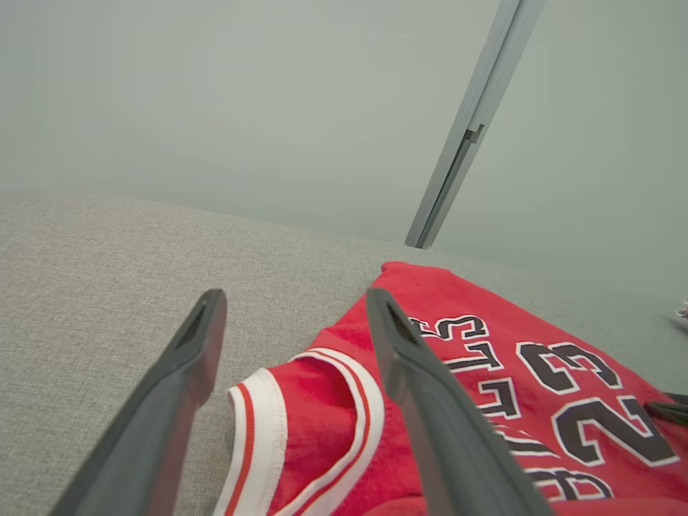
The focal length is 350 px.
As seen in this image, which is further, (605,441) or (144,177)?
(144,177)

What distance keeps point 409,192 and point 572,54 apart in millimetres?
347

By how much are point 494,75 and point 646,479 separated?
24.71 inches

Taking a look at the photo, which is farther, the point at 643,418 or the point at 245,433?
the point at 643,418

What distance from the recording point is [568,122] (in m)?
0.695

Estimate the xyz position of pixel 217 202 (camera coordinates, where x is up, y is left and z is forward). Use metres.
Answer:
(0.112, 0.256, 0.695)

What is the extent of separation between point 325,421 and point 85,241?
277mm

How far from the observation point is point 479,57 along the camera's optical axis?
0.621 meters

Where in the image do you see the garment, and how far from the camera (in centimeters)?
(340,401), 16.5 centimeters

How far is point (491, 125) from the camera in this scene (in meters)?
0.686

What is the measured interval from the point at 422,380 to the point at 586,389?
0.220m

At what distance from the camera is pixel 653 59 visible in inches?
25.61

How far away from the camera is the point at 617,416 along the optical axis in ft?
0.746

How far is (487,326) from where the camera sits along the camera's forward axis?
0.877 ft

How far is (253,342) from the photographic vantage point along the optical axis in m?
0.232

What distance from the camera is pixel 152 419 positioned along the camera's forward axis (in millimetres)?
60

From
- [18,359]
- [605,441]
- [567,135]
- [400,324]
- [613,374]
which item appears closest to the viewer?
[400,324]

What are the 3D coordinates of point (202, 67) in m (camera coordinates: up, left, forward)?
(0.320, 0.237, 0.578)
